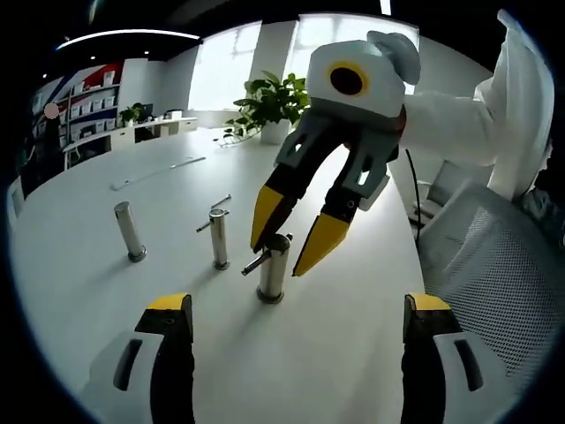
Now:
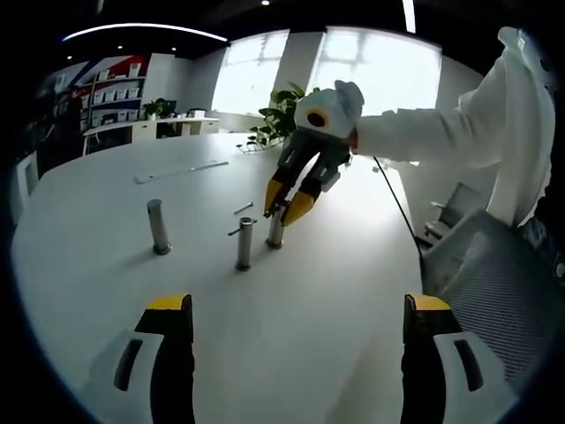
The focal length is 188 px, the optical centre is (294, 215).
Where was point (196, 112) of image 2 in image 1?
[173, 113]
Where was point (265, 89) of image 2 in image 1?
[239, 83]
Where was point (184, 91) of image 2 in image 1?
[160, 93]
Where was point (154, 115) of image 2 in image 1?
[132, 121]
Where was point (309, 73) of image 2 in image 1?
[284, 62]
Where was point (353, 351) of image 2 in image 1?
[355, 348]
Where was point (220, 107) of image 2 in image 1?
[196, 105]
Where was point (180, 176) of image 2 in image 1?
[156, 176]
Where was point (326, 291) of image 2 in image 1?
[317, 283]
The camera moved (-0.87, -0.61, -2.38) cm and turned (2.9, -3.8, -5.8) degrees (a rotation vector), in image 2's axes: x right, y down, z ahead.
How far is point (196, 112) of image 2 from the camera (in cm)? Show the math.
In image 1: (173, 113)
Lens distortion: too large to triangulate
Depth ≈ 288.9 cm
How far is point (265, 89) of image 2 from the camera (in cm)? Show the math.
In image 1: (239, 83)
Lens distortion: too large to triangulate
Depth ≈ 271.2 cm
